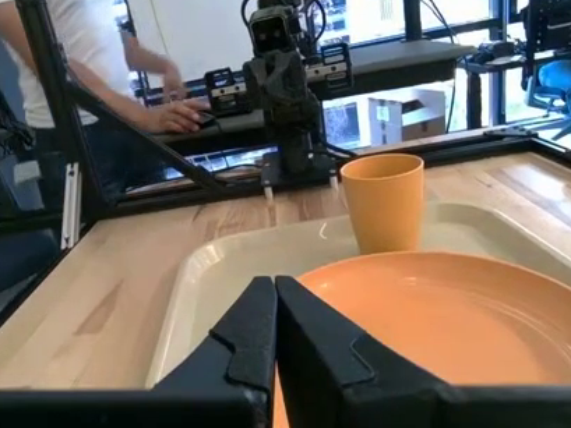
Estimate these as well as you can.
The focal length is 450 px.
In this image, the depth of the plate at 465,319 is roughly 0.380 m.
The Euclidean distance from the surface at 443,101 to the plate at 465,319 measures 3.122 m.
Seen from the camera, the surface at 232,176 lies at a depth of 0.817 m.
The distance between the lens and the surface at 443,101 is 3.238 m.
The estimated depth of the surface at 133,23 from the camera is 3.201 m.
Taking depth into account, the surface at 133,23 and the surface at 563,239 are 3.363 m apart.
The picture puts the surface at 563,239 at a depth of 0.491 m.
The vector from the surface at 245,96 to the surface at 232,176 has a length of 0.241 m.
